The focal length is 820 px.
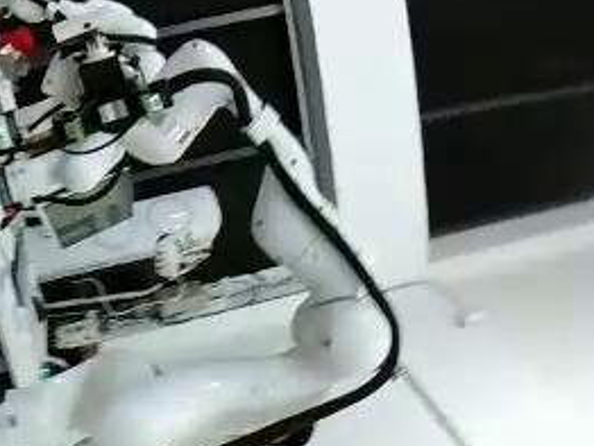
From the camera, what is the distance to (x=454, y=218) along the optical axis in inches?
228.71

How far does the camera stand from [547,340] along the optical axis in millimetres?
4761

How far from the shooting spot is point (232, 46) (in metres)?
5.053

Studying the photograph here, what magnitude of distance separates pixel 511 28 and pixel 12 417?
16.646 ft

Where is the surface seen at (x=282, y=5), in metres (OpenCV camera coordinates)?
(-0.060, -1.366, 5.060)

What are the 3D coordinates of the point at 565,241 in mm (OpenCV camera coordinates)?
(1996, 94, 5881)

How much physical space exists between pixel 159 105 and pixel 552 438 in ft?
11.752

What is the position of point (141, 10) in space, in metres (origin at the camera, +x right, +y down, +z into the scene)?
(-0.902, -1.308, 4.825)

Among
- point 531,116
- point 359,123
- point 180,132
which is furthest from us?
point 531,116

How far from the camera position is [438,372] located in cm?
459.6

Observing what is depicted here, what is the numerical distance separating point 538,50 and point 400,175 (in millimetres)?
1394

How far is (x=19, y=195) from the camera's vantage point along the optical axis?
2171 millimetres

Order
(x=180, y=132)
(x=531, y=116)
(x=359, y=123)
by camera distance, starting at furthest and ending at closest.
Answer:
(x=531, y=116) > (x=359, y=123) > (x=180, y=132)

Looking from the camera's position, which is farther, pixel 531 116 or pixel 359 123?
pixel 531 116

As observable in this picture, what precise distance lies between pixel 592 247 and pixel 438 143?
1385 millimetres

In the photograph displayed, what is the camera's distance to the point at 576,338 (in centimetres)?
475.2

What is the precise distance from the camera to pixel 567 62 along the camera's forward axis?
571.0cm

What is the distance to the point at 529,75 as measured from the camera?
5.629 metres

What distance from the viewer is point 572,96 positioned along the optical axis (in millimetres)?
5818

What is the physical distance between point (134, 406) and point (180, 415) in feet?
0.200

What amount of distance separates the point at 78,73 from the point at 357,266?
0.450 meters

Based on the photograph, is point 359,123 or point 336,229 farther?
point 359,123
